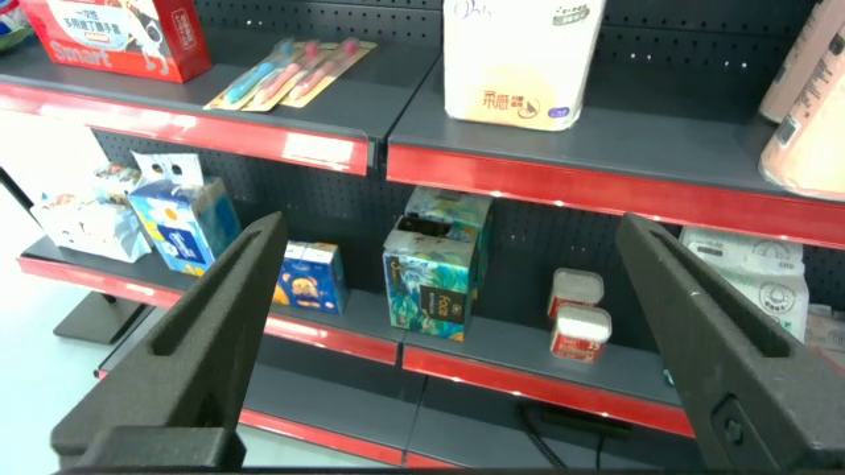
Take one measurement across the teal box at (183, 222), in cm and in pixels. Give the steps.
Real size ~ 16.0 cm
Edges: (153, 240), (229, 196)
Size in the image = sqrt((229 - 153)**2 + (240 - 196)**2) = 88 px
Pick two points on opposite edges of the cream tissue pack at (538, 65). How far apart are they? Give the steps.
Real size ~ 15.1 cm
Edges: (445, 65), (589, 65)
Size in the image = 589 - 445 = 144 px
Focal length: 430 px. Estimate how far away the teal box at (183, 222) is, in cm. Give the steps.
Depth = focal length * real size / size in the image = 430 * 16.0 / 88 = 78.2 cm
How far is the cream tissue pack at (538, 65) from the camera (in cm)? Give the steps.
Depth = focal length * real size / size in the image = 430 * 15.1 / 144 = 45.1 cm
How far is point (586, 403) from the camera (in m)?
0.698
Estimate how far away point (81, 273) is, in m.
0.852
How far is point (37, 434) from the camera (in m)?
1.056
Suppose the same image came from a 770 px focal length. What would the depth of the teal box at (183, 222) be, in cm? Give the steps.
Depth = focal length * real size / size in the image = 770 * 16.0 / 88 = 140.0 cm
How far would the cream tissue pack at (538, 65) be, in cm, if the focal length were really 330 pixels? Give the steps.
Depth = focal length * real size / size in the image = 330 * 15.1 / 144 = 34.6 cm
